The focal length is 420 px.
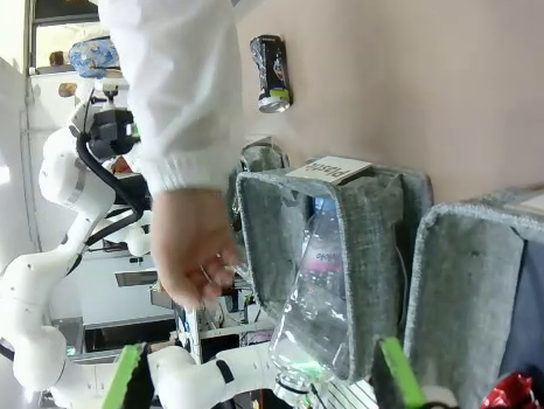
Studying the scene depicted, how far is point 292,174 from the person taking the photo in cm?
50.2

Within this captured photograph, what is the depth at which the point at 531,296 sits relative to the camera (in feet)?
0.916

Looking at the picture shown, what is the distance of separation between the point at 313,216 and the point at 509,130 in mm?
363

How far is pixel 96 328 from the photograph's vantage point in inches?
201.46

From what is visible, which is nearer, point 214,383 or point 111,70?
point 214,383

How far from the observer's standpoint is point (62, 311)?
5.011m

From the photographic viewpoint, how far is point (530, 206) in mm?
217

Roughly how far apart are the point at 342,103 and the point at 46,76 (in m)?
5.166

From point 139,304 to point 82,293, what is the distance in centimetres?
78.4

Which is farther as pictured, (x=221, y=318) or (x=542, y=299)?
(x=221, y=318)

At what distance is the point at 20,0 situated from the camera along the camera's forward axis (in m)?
3.698

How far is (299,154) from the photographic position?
695 millimetres

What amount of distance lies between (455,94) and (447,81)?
1.6 centimetres

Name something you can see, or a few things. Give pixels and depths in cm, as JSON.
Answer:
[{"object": "Can basket", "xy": [464, 292], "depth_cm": 32.4}, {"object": "silver can", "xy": [271, 71], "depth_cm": 68.4}]

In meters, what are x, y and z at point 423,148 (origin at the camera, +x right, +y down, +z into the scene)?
(0.154, -0.058, 0.411)

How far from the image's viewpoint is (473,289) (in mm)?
324

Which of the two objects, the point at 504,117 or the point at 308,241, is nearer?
the point at 504,117

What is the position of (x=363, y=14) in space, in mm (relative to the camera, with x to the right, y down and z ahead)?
(113, -232, 475)
